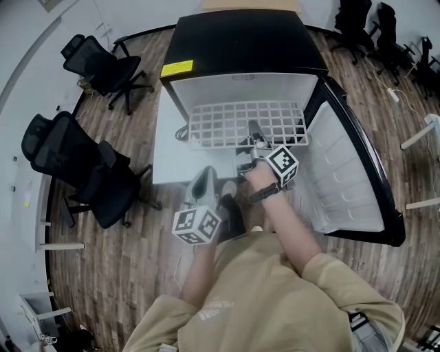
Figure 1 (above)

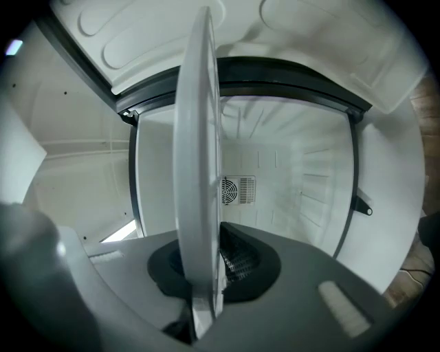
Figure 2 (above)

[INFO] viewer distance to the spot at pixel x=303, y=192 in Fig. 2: 29.9 cm.
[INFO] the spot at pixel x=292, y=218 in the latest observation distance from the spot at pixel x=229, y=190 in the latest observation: 26.9 cm.
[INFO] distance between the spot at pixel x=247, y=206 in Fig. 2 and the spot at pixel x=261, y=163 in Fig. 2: 15.6 cm.
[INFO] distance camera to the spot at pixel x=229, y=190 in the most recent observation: 35.7 cm.
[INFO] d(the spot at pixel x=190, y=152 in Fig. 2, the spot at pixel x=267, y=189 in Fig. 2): 35.6 cm.
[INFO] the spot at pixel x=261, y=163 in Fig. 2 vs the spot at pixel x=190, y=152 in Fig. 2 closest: The spot at pixel x=190, y=152 in Fig. 2.
